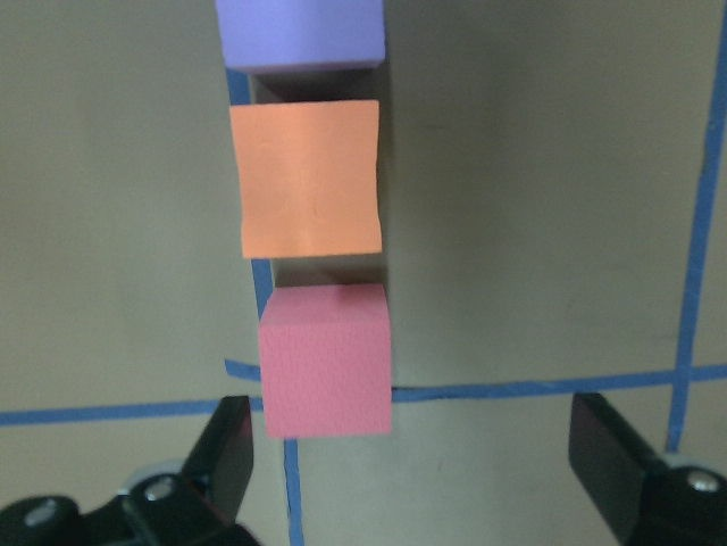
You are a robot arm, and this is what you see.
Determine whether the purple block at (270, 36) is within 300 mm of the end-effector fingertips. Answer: yes
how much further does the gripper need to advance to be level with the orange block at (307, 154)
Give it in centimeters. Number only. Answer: 6.6
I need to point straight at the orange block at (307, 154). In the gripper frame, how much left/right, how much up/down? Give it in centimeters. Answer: left 3.9 / up 7.3
